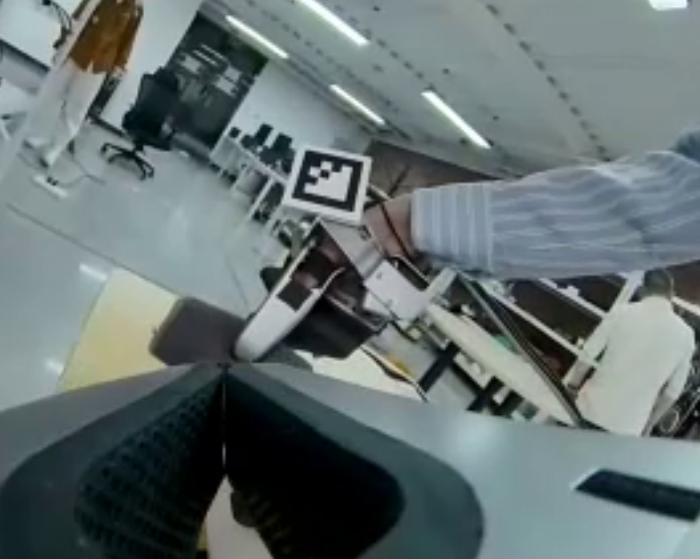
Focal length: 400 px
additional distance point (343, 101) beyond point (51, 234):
359 cm
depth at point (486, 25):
298 cm
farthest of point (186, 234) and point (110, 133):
point (110, 133)
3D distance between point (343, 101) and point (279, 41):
123 cm
